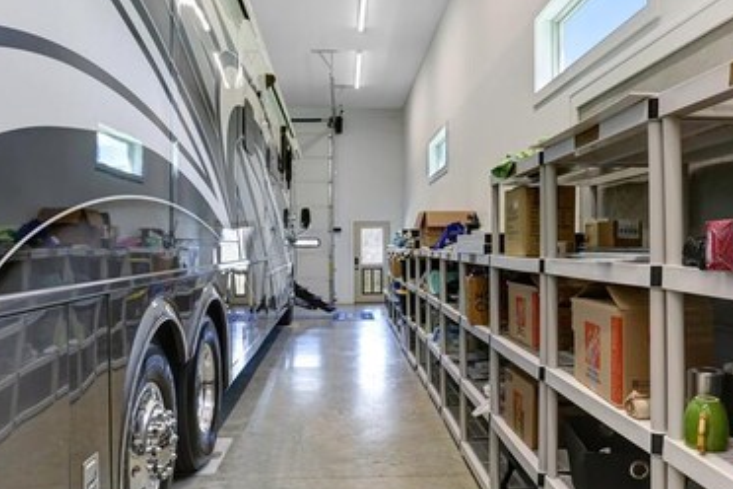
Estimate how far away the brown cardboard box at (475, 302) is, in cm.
336.1
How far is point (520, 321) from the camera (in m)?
2.554
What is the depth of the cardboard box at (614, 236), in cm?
252.5
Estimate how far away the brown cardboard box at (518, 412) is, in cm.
243.8
